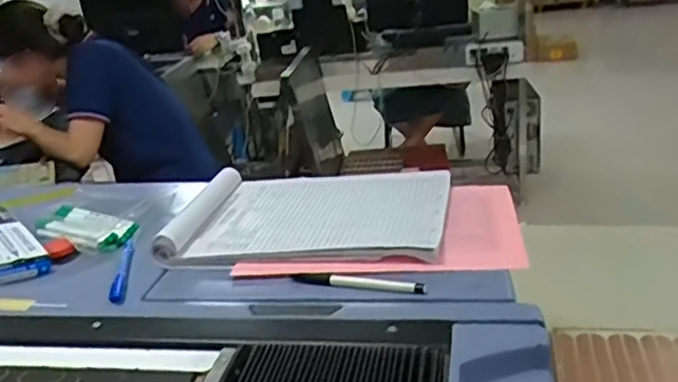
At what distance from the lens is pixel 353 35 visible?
2.776 m

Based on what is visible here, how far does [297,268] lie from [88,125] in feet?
4.019

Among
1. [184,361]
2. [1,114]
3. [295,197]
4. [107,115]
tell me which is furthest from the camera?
[1,114]

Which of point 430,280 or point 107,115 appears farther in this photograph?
point 107,115

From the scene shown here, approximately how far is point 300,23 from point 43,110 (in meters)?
1.306

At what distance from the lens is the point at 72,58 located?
174.0 centimetres

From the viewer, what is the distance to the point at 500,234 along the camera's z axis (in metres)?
0.685

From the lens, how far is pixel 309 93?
244.9 centimetres

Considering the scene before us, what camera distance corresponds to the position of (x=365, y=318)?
0.587 meters

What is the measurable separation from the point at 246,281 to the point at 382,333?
166 mm

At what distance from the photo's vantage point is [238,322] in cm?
60.3

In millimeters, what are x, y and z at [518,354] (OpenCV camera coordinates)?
(142, 130, 522)

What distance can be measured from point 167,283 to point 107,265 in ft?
0.391

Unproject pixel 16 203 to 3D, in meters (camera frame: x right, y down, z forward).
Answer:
(-0.469, 0.018, 0.954)

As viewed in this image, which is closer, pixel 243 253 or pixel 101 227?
pixel 243 253

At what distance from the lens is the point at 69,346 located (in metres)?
0.601

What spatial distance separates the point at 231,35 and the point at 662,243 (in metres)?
2.159

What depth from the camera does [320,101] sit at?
254.7 cm

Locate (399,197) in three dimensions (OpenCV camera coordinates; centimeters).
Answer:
(7.2, 0.8, 78.2)

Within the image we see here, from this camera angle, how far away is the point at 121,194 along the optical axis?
3.097ft

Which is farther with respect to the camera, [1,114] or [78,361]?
[1,114]

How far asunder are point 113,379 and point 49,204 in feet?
1.577

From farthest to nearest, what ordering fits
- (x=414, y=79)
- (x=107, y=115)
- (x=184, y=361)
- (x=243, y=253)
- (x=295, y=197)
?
(x=414, y=79), (x=107, y=115), (x=295, y=197), (x=243, y=253), (x=184, y=361)
